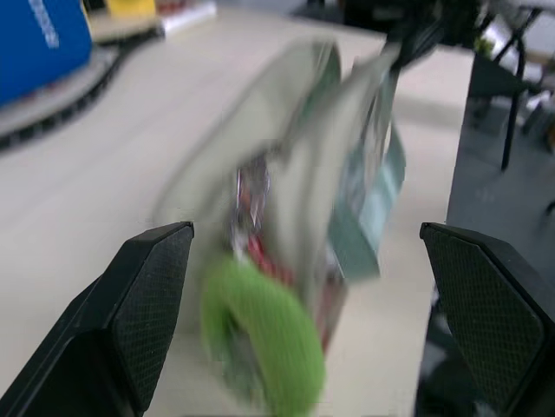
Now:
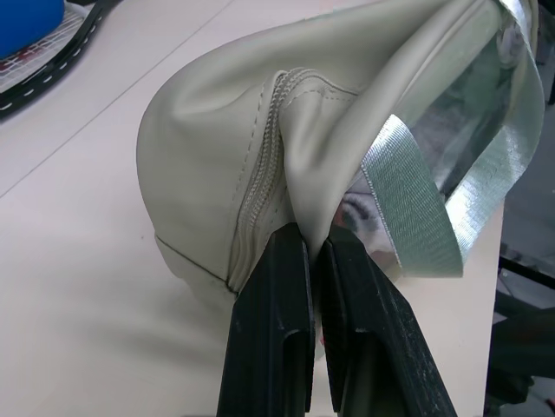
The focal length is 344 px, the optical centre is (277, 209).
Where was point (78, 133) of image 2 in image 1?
[100, 158]
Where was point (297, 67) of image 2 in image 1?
[299, 129]
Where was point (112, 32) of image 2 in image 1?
[129, 77]
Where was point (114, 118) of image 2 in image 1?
[131, 148]
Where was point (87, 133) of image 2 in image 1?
[107, 159]
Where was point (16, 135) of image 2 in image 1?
[44, 156]
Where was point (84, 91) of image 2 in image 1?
[105, 124]
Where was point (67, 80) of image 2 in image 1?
[89, 113]
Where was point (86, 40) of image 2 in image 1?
[108, 82]
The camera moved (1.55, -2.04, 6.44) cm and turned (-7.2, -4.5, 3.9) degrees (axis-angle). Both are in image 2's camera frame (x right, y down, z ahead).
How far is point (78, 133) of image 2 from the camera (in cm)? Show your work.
Same point in image 1: (100, 158)
Lens distortion: small
Without the rotation = (100, 158) rotated by (7.2, 4.5, -3.9) degrees = (125, 127)
Parallax in x = 125 - 78 = 47 px
Pixels from centre = 125 - 277 = -152 px
Depth = (focal length * move right - pixels from centre * move ahead) / parallax = (344 * 1.55 - (-152) * 6.44) / 47 = (533.2 - (-978.88)) / 47 = 1512.08 / 47 = 32.2 cm
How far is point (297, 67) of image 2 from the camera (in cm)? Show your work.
Same point in image 1: (299, 129)
Lens distortion: small
Without the rotation = (299, 129) rotated by (7.2, 4.5, -3.9) degrees = (320, 79)
Parallax in x = 320 - 297 = 23 px
Pixels from centre = 320 - 277 = 43 px
Depth = (focal length * move right - pixels from centre * move ahead) / parallax = (344 * 1.55 - 43 * 6.44) / 23 = (533.2 - 276.92) / 23 = 256.28 / 23 = 11.1 cm
